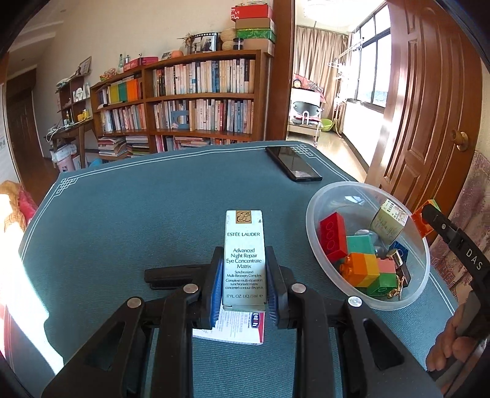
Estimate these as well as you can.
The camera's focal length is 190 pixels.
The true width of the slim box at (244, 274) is 2.3 cm.
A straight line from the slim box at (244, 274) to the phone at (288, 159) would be 37.5 cm long.
